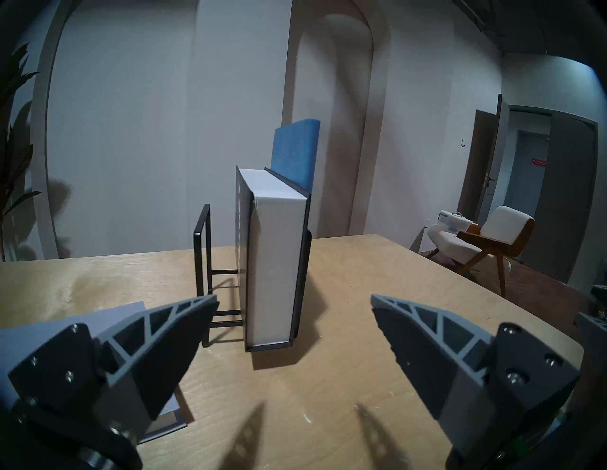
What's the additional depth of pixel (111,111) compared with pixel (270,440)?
856 mm

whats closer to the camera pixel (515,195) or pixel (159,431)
pixel (159,431)

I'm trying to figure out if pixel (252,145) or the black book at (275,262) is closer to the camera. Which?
the black book at (275,262)

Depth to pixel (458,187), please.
2734 mm

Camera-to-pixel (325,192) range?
1806 mm

